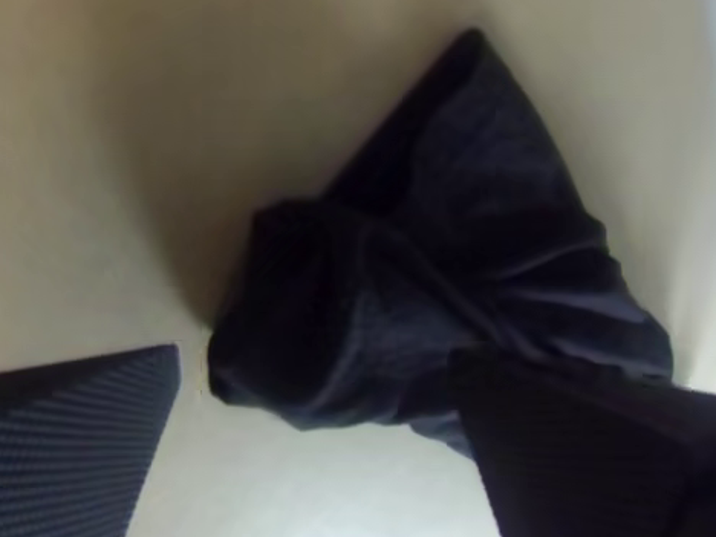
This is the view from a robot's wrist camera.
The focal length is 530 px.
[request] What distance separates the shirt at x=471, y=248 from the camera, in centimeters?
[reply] 18.9 centimeters
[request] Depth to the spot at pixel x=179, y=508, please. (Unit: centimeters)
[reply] 21.8 centimeters
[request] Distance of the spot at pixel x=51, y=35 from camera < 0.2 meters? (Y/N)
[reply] Y
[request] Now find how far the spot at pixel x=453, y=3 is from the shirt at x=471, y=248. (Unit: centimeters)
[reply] 9.4 centimeters
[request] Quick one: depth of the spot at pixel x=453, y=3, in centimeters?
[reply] 18.3 centimeters
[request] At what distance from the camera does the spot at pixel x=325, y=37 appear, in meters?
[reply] 0.163 meters
